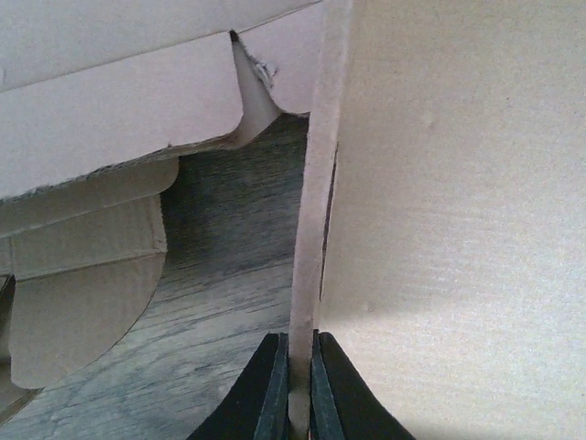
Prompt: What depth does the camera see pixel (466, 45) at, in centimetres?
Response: I'd say 11.7 cm.

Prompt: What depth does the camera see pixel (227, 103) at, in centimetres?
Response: I'd say 11.7 cm.

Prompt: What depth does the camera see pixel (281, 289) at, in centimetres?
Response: I'd say 15.6 cm.

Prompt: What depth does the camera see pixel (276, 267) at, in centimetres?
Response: I'd say 15.6 cm.

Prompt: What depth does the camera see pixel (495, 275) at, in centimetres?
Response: I'd say 13.2 cm.

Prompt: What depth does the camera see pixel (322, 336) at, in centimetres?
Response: I'd say 8.7 cm.

